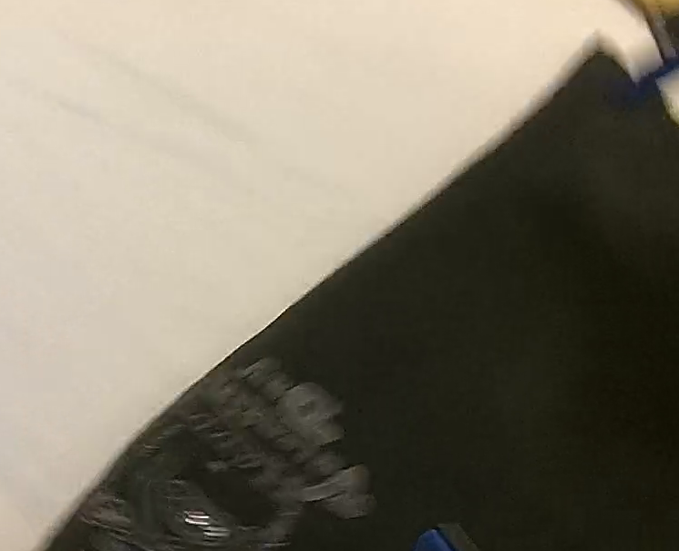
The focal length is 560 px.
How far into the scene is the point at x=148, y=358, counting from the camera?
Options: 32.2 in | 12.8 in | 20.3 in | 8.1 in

8.1 in

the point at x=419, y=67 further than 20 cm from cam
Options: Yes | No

Yes

